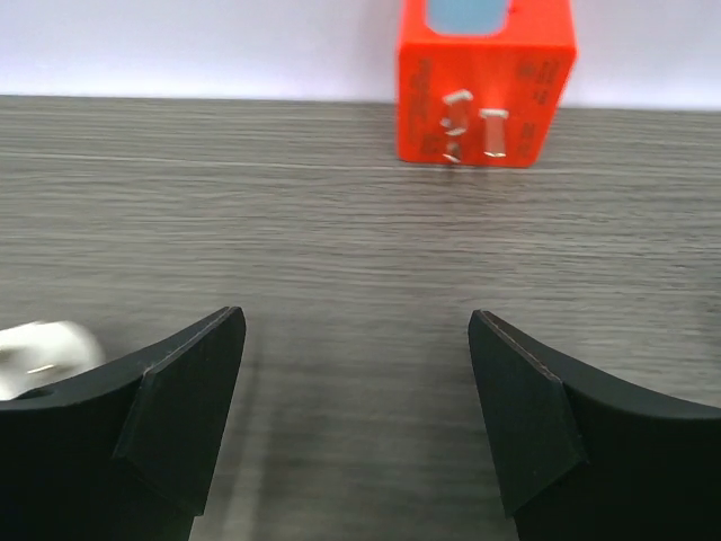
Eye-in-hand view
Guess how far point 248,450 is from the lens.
I'd say 14.4 cm.
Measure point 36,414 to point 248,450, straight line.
About 9.5 cm, straight-line.
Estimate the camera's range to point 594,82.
I'd estimate 21.0 cm.
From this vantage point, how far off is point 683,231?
The camera is 16.9 cm from point 683,231.
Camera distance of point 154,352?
10.3 cm, roughly.
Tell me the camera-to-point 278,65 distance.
Depth: 22.2 cm.
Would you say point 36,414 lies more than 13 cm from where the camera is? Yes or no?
no
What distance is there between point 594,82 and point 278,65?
Looks like 15.5 cm.
